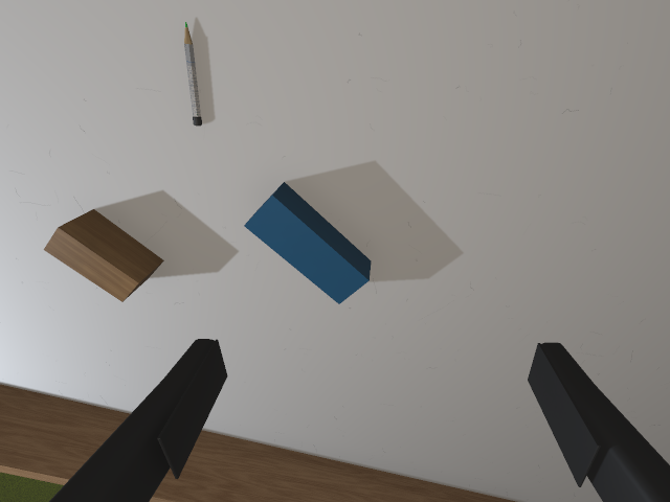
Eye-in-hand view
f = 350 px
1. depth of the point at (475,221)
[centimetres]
It's about 38.8cm away.
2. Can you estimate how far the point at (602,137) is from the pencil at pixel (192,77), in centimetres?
It comes to 40.7cm.
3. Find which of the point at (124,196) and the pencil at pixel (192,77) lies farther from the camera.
It would be the point at (124,196).
